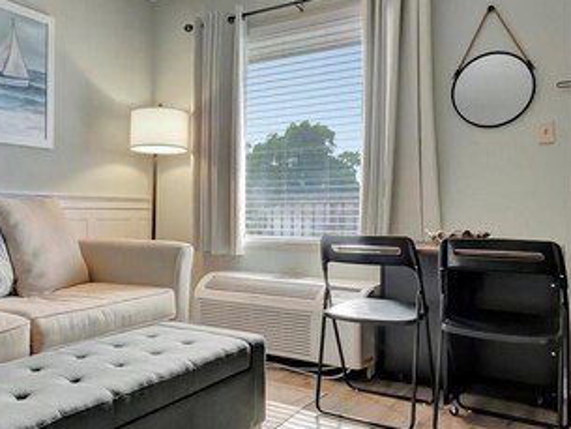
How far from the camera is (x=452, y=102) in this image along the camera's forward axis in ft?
9.66

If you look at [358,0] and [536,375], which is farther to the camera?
[358,0]

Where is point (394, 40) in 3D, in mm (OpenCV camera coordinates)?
(568, -942, 3003)

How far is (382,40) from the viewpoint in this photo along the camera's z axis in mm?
3068

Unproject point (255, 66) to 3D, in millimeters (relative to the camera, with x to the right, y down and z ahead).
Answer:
(-216, -987, 3587)

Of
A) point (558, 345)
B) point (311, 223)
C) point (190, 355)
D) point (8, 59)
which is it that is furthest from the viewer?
point (311, 223)

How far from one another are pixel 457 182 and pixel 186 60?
2037 millimetres

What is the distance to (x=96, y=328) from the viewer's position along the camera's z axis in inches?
88.3

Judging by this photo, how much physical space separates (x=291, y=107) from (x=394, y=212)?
0.98 m

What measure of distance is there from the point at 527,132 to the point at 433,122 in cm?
43

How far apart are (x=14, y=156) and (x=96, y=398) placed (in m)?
2.10

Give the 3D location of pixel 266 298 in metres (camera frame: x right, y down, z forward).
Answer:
(-0.12, 0.47, 3.01)

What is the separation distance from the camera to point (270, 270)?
3.49m

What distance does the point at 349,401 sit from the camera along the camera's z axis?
252 centimetres

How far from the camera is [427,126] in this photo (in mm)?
2927

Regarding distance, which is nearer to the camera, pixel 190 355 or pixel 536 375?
pixel 190 355

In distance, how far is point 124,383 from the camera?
1394 mm

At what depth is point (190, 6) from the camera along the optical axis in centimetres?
378

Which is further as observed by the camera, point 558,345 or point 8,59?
point 8,59

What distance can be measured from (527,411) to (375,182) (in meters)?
1.29

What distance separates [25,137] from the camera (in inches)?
116

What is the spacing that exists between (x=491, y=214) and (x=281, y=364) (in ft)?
4.55

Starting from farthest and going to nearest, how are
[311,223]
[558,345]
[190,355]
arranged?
1. [311,223]
2. [558,345]
3. [190,355]
